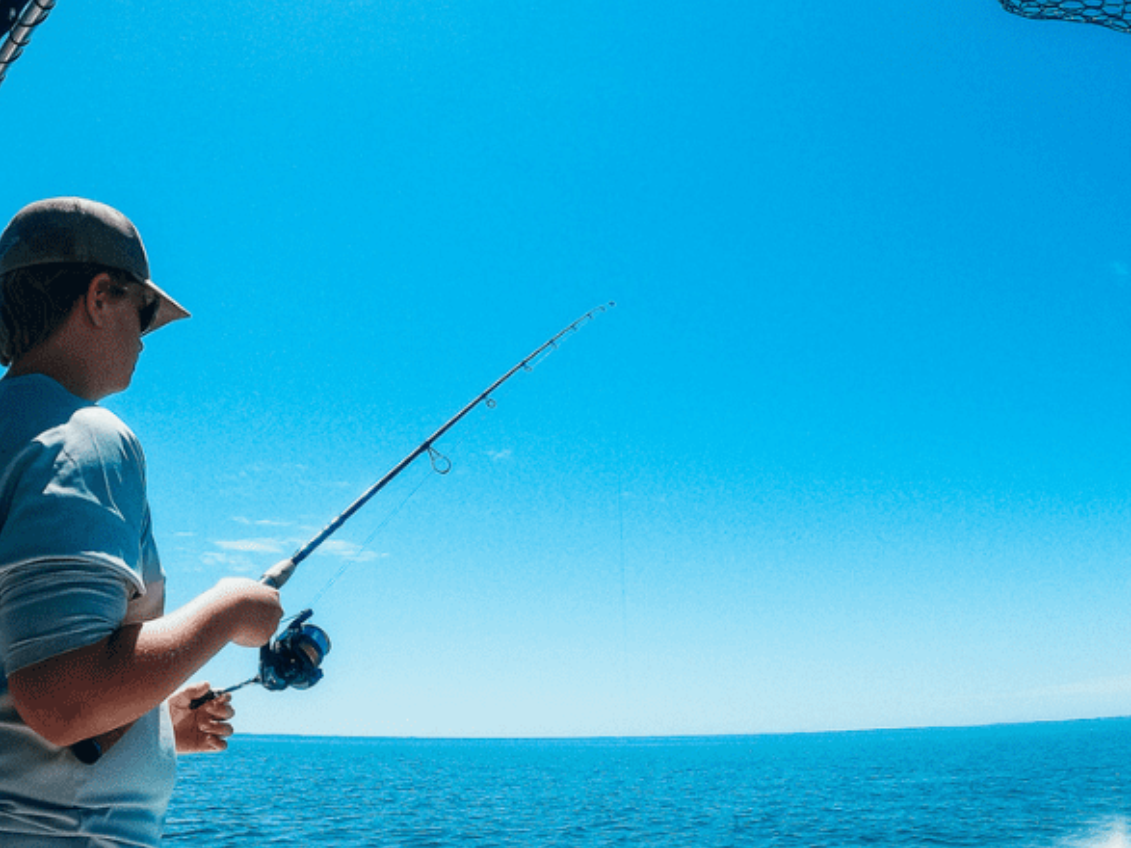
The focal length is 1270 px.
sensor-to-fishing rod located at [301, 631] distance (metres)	2.04
